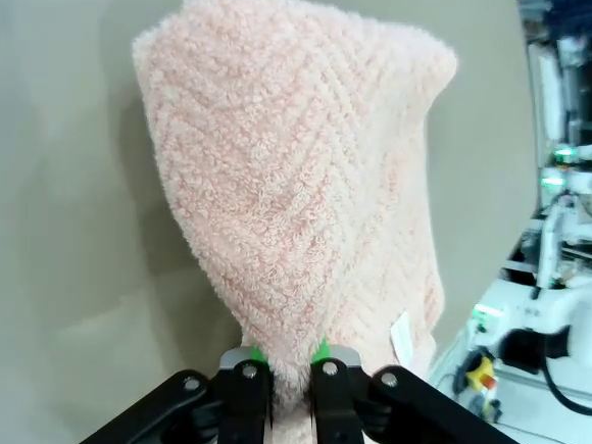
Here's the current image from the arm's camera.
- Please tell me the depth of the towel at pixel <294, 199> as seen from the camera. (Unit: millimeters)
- about 113 millimeters
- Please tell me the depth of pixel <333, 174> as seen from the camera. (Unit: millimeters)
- about 118 millimeters
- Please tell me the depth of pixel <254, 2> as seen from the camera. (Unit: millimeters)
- about 100 millimeters
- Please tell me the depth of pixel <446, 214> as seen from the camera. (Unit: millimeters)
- about 397 millimeters
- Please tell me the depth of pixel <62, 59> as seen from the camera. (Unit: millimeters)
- about 127 millimeters
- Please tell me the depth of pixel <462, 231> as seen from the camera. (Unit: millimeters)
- about 438 millimeters
